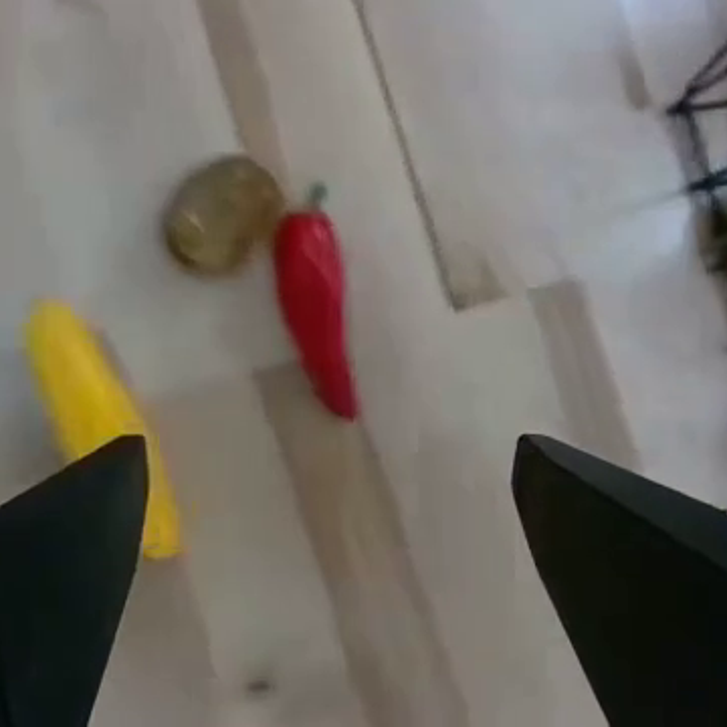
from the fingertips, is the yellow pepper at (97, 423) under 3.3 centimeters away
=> No.
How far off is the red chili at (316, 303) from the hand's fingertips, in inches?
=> The red chili at (316, 303) lies roughly 2.3 inches from the fingertips.
